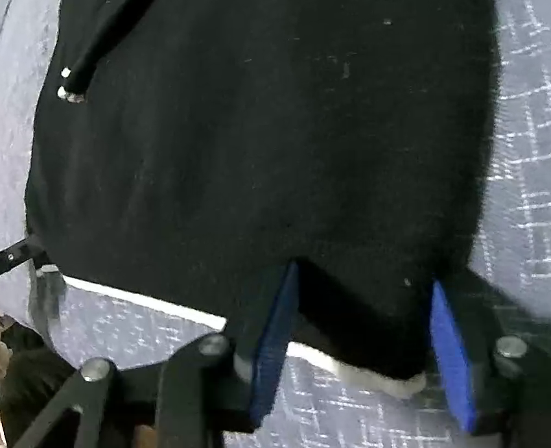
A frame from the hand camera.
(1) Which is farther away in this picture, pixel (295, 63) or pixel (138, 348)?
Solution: Pixel (138, 348) is the farther one.
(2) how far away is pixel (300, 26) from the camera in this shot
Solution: Its depth is about 13.9 centimetres.
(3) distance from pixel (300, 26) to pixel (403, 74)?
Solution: My estimate is 5.0 centimetres.
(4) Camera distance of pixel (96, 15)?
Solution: Approximately 27.7 centimetres.
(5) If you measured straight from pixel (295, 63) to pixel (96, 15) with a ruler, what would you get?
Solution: Close to 23.9 centimetres.
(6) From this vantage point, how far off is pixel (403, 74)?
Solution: The depth is 11.3 centimetres.
